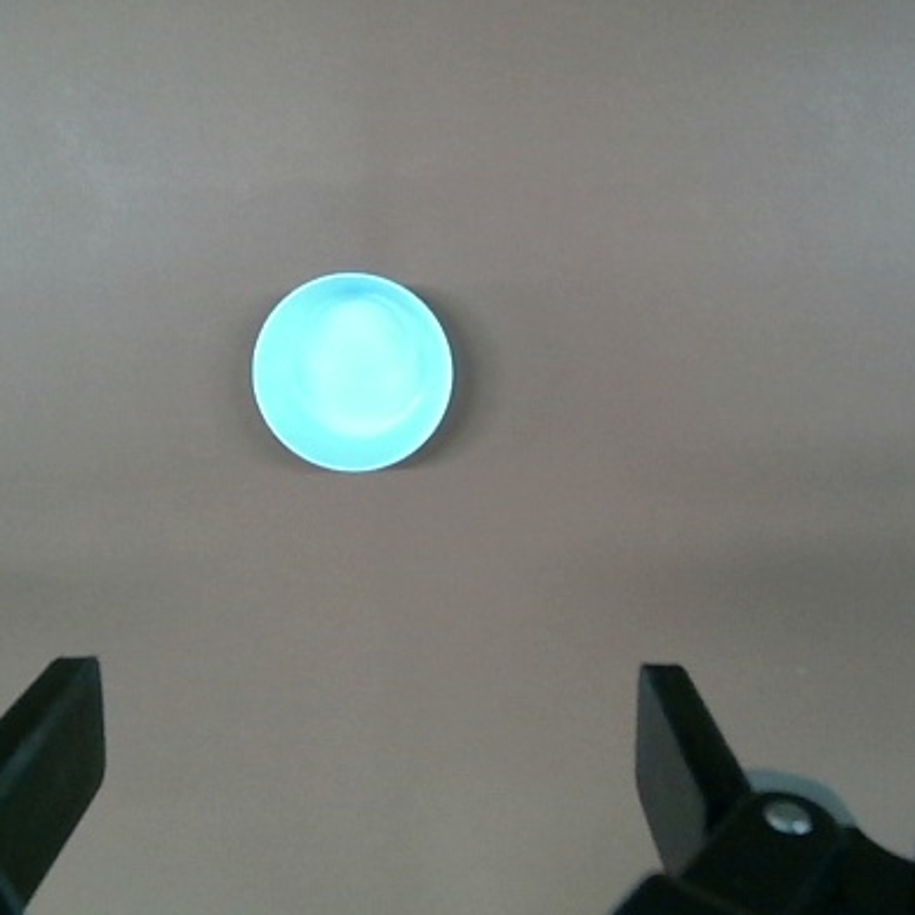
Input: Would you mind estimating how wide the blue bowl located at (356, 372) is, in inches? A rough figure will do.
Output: 5 inches wide.
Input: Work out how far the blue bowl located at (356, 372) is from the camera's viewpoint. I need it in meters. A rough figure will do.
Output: About 0.58 meters.
